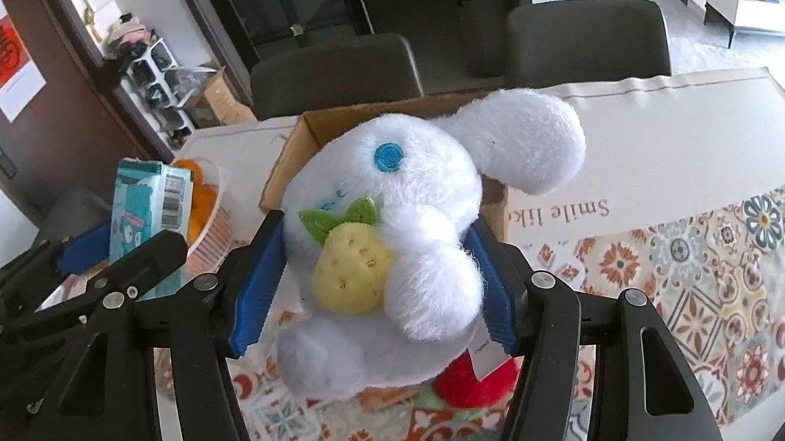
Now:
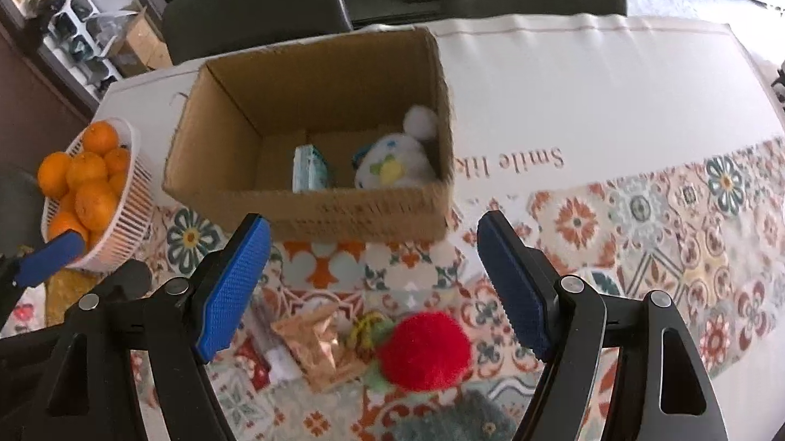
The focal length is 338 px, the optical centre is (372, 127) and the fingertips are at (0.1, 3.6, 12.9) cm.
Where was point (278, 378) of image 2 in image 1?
[332, 397]
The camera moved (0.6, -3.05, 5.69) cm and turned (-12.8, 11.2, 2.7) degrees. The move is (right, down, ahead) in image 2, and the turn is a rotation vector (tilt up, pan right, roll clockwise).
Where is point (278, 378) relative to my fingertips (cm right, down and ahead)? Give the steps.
Match in image 1: (332, 397)
Lens distortion: large, but it has little effect on this depth
Without the rotation = (332, 397) rotated by (12.8, -11.2, -2.7) degrees = (283, 300)
Disparity in y = 300 - 378 = -78 px
Pixels from centre = 300 - 127 = 173 px
Depth = (focal length * move down - pixels from centre * move ahead) / disparity = (338 * (-3.05) - 173 * 5.69) / (-78) = (-1030.9 - 984.37) / (-78) = -2015.27 / (-78) = 25.8 cm
Right of the camera: about -9.3 cm
Down from the camera: about 25.0 cm
From the fingertips = (right, down, depth) - fingertips = (-9.3, 25.0, 25.8) - (0.1, 3.6, 12.9) = (-9.4, 21.4, 12.9) cm
Is that point where the fingertips would close? no
